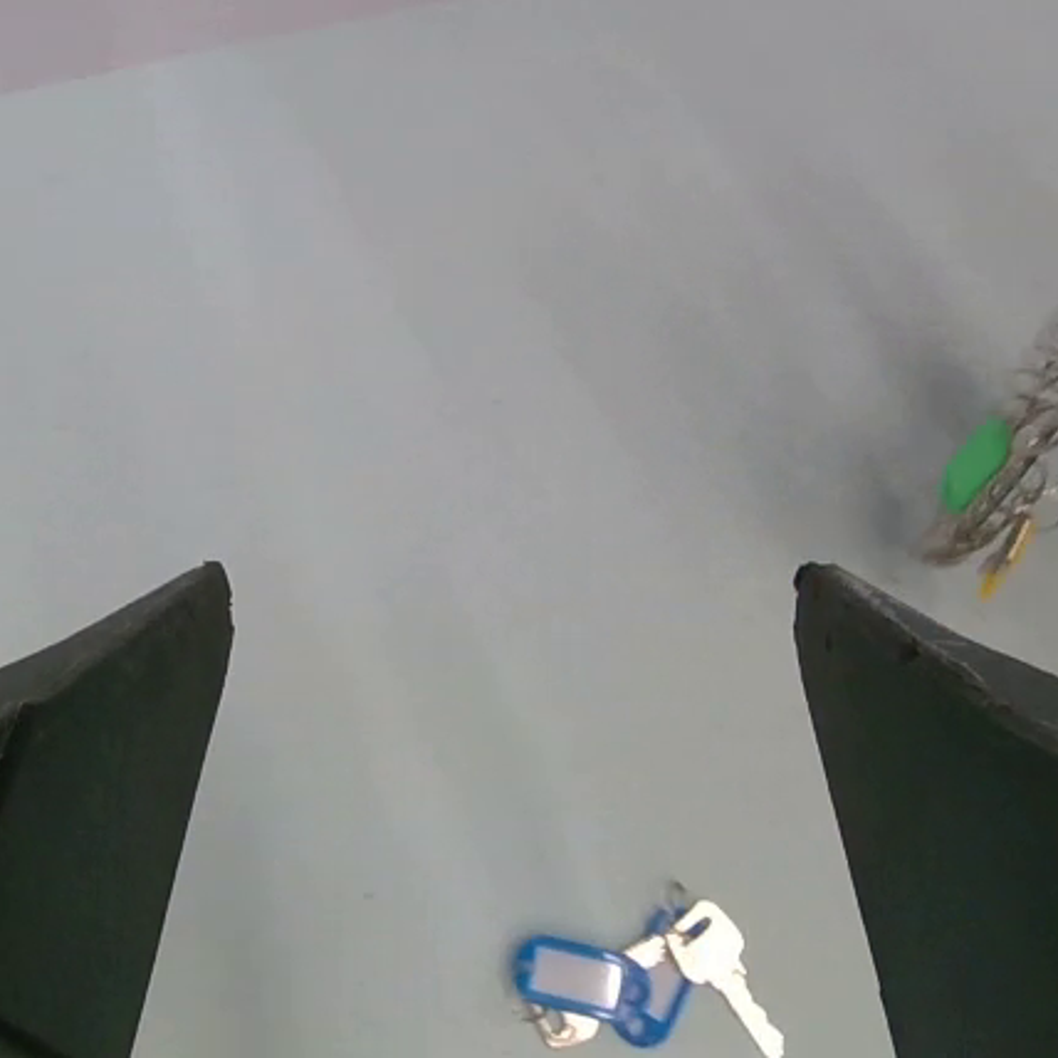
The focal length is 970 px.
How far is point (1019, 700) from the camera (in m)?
0.09
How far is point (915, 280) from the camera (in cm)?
51.7
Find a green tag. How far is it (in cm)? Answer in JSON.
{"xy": [982, 458], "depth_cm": 38.3}
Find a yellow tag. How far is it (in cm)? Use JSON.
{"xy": [997, 564], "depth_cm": 42.6}
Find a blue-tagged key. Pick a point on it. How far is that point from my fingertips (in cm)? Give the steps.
Where the fingertips would meet: at (508, 587), depth ≈ 14.9 cm
Blue-tagged key: at (557, 972), depth ≈ 33.3 cm
Forward = object depth - fingertip depth = 33.3 - 14.9 = 18.4 cm
Right of the fingertips ≈ 1.5 cm
Down from the fingertips ≈ 15.6 cm
Distance = √(forward² + right² + down²) = √(18.4² + 1.5² + 15.6²) = 24.2 cm
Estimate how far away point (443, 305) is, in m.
0.49
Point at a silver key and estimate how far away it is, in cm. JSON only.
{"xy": [705, 940], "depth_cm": 34.4}
